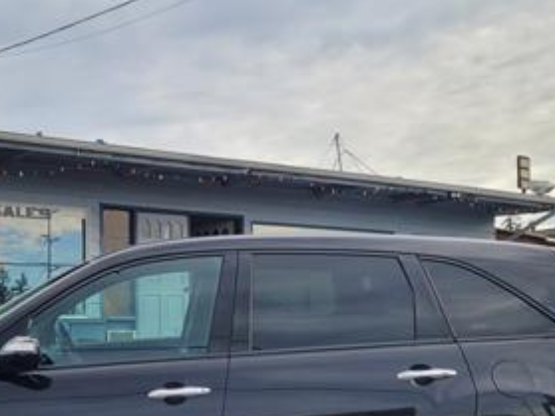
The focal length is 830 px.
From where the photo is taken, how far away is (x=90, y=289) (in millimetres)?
3772

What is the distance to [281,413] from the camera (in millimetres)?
3587

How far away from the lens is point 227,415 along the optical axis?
355 cm

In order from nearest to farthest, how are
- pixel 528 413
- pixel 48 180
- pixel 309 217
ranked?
pixel 528 413, pixel 48 180, pixel 309 217

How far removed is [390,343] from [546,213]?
13.5 m

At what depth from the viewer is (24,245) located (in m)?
10.6

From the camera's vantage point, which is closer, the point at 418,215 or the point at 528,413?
the point at 528,413

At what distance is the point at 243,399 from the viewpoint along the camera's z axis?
3.58m

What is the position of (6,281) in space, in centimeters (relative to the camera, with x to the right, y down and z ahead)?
(-348, 95, 1035)

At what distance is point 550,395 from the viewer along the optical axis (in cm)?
381

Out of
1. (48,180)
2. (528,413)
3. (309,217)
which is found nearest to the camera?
(528,413)

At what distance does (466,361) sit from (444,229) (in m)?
11.4

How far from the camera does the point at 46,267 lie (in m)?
10.7

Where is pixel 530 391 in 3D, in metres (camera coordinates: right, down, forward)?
(1.12, 0.82, 3.80)

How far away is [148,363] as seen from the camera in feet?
11.8

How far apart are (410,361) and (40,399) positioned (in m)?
1.65

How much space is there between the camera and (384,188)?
44.0 feet

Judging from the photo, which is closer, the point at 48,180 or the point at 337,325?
the point at 337,325

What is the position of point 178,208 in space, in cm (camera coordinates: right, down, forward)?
(-145, 1, 1198)

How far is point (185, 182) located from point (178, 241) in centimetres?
807

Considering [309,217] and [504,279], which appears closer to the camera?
[504,279]

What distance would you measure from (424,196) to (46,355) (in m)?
11.1

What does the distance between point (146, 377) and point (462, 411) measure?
1399mm
